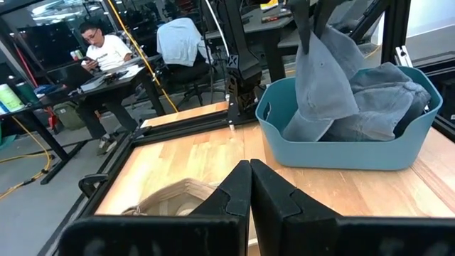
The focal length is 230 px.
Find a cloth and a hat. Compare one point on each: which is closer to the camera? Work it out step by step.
Cloth: at (179, 38), depth ≈ 277.0 cm
Hat: at (325, 102), depth ≈ 35.1 cm
Comparison: 35.1 < 277.0
Closer: hat
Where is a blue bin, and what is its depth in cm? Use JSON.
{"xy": [389, 156], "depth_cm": 35.8}
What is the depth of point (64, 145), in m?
3.006
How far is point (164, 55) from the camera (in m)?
2.784
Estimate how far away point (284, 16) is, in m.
1.059
